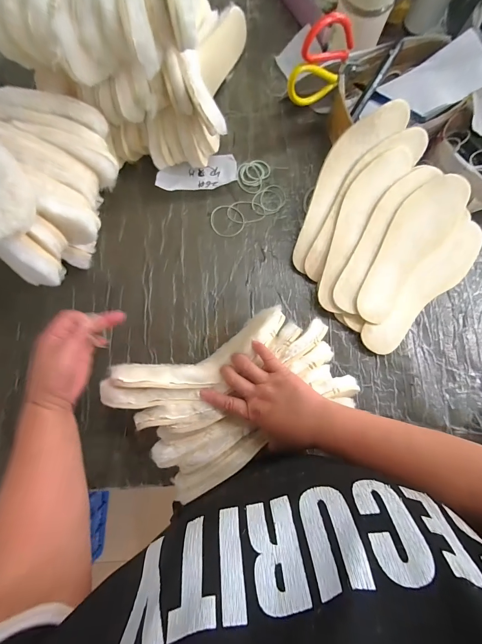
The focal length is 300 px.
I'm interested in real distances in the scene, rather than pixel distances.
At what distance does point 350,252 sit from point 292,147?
0.23 m

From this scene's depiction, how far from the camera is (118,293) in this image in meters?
0.53

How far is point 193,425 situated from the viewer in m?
0.41

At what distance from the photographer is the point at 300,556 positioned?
0.20 metres

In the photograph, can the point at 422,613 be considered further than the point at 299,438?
No

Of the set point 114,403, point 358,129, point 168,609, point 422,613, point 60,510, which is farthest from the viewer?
point 358,129

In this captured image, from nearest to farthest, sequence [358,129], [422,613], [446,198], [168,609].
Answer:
[422,613]
[168,609]
[358,129]
[446,198]

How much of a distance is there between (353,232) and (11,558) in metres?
0.58

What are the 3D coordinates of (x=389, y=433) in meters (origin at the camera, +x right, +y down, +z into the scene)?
(0.154, 0.115, 0.315)

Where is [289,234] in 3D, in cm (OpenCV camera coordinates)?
(8.6, -15.5, 53.9)

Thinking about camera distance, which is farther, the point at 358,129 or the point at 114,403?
the point at 358,129

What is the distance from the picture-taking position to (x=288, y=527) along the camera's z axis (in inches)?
8.73

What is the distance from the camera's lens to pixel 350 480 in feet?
0.80

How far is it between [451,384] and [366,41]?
22.71 inches

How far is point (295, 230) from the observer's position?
54.0 centimetres

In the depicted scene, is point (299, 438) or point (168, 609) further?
point (299, 438)

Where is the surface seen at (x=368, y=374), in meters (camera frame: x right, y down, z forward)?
(0.210, 0.087, 0.501)

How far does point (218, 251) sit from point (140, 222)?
151 millimetres

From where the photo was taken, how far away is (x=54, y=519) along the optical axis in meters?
0.32

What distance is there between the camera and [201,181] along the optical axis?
542 mm

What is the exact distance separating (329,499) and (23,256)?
407 millimetres

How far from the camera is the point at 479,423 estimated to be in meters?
0.48

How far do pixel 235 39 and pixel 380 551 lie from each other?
0.74 meters
